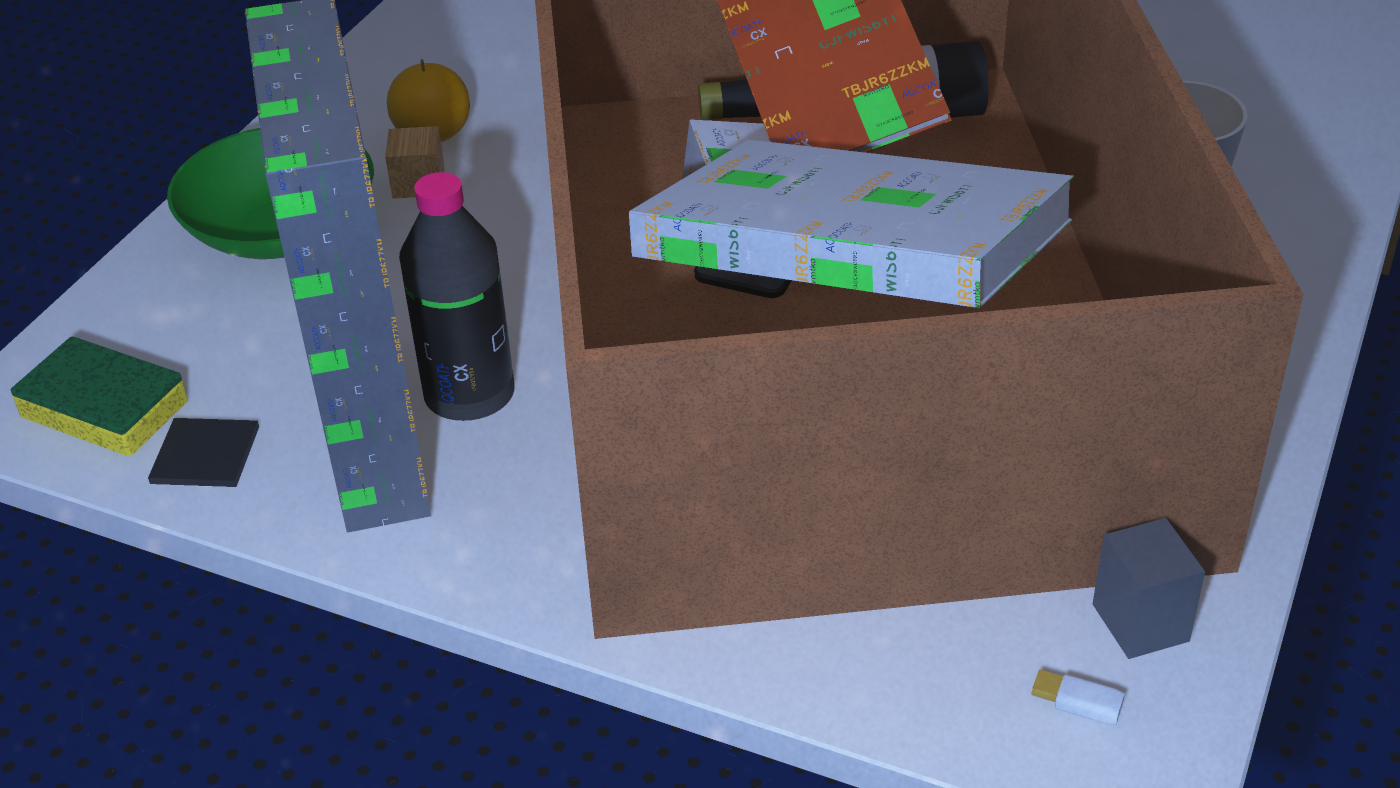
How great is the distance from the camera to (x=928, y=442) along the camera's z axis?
1046 mm

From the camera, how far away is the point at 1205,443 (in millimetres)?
1071

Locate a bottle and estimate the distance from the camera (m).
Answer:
(456,305), 1.209 m

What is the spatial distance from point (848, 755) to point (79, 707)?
1159mm

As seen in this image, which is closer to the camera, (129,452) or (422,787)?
(129,452)

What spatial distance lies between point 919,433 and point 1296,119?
65.1cm

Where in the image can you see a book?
(856, 220)

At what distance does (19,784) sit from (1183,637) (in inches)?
49.84

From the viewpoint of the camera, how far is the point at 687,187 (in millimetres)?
1155

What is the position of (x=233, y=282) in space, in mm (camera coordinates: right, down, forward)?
(-352, -84, 1401)

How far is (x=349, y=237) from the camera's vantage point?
105.1 centimetres

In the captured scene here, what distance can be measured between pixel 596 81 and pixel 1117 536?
0.664 m

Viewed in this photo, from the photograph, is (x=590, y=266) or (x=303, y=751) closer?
(x=590, y=266)

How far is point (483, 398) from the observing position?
1.267 metres

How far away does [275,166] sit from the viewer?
3.333 ft

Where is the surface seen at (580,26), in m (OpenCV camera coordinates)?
(-0.098, -0.300, 1.514)

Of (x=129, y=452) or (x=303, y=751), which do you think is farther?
(x=303, y=751)

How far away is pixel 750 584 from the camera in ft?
3.634

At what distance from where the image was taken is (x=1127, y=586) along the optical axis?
1.077 metres
